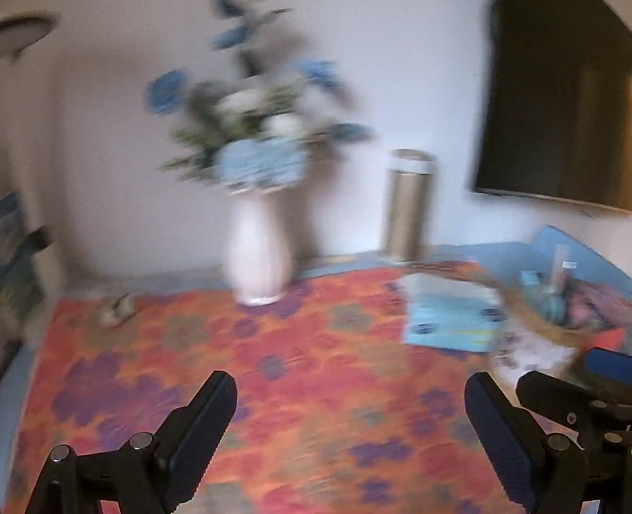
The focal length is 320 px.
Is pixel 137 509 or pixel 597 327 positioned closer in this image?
pixel 137 509

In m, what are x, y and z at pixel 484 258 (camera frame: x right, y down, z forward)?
(0.354, -0.002, 0.610)

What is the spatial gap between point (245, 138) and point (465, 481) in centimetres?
43.1

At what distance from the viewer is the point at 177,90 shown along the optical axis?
34.3cm

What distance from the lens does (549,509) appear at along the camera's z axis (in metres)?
0.036

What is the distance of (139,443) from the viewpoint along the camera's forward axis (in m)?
0.065

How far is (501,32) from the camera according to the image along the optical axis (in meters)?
0.347

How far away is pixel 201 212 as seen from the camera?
0.490m

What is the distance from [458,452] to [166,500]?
0.937ft

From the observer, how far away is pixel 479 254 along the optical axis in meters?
0.625

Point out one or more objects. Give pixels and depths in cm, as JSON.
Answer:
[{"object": "dark TV", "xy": [571, 121], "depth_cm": 44.2}, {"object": "gold canister", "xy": [406, 205], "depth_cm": 51.7}, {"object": "orange floral cloth", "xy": [299, 409], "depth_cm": 29.5}]

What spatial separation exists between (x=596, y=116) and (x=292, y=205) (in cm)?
67.9

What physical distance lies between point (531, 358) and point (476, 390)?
0.224 metres

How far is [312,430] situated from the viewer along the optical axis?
0.273 meters

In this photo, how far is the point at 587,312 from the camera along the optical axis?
23.4 centimetres

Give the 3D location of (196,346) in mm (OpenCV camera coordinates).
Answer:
(-149, 107, 365)

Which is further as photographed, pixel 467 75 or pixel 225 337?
pixel 467 75

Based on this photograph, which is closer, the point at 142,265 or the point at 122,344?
the point at 122,344
